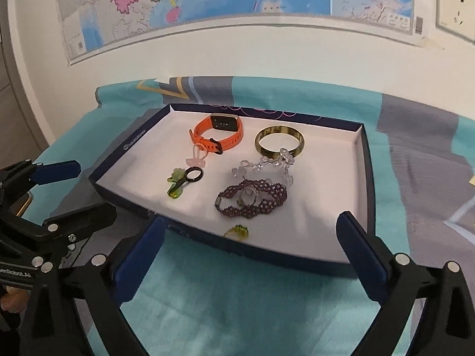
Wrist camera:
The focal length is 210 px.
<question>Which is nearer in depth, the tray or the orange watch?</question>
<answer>The tray</answer>
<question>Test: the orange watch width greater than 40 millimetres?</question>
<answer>Yes</answer>
